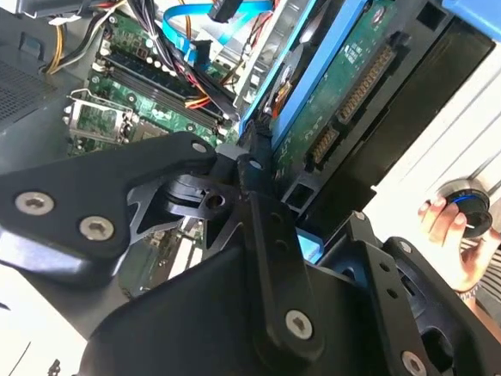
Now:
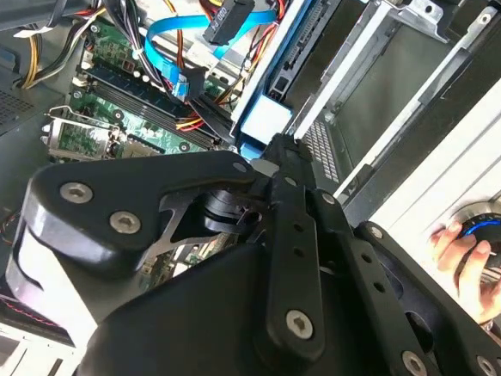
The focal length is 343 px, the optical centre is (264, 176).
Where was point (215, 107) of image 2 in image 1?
[219, 87]
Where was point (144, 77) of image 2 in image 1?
[156, 63]
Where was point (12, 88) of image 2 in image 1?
[38, 73]
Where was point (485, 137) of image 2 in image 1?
[462, 118]
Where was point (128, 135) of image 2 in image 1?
[140, 117]
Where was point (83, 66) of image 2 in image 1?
[102, 53]
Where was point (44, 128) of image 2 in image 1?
[66, 109]
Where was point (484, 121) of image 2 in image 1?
[461, 104]
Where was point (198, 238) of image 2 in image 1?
on the gripper
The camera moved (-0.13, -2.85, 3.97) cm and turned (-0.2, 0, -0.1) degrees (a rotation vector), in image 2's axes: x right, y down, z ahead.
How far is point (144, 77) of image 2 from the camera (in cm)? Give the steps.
Match in image 1: (156, 63)
Lens distortion: small
Corrected for the turn = (156, 63) rotated by (0.2, 0, 0.1) degrees = (156, 61)
Disparity in y = 61 - 77 = -16 px
Pixels from centre = 61 - 176 = -115 px
Depth = (focal length * move down - pixels from centre * move ahead) / disparity = (343 * (-2.85) - (-115) * 3.97) / (-16) = (-977.55 - (-456.55)) / (-16) = -521 / (-16) = 32.6 cm
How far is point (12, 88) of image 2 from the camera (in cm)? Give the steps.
Match in image 1: (38, 73)
Lens distortion: small
Corrected for the turn = (38, 73) rotated by (0.2, 0, 0.1) degrees = (38, 71)
Disparity in x = 38 - 12 = 26 px
Pixels from centre = 38 - 264 = -226 px
Depth = (focal length * move right - pixels from centre * move ahead) / disparity = (343 * (-0.13) - (-226) * 3.97) / 26 = (-44.59 - (-897.22)) / 26 = 852.63 / 26 = 32.8 cm
